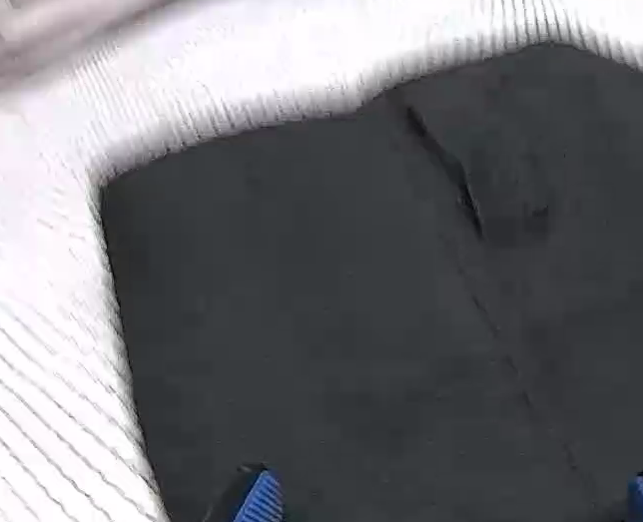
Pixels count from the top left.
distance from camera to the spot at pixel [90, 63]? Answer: 58.1 centimetres.
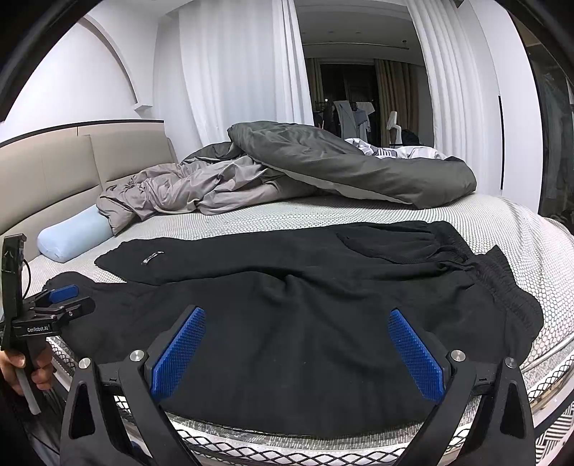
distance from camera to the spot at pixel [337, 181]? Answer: 64.7 centimetres.
